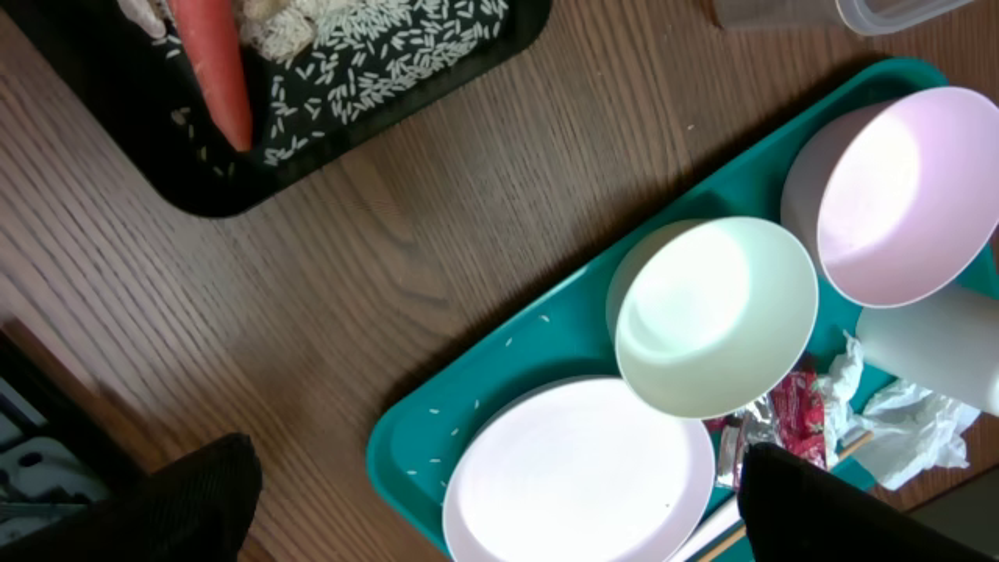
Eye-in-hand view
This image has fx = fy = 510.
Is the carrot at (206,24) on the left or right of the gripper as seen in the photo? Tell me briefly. The answer is left.
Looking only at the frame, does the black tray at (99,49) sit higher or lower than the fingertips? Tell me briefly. The black tray at (99,49) is higher in the frame.
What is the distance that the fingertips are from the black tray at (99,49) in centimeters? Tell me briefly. Estimated at 24.7 cm.
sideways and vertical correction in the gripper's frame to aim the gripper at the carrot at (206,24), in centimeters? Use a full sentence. The gripper should go 11.8 cm to the left and 7.7 cm up.
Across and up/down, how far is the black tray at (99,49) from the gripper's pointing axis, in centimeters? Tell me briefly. Go 17.1 cm to the left and 6.7 cm up.
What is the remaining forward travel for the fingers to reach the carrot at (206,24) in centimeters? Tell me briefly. 15.5 cm along the approach axis.
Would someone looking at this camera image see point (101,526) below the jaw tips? Yes.
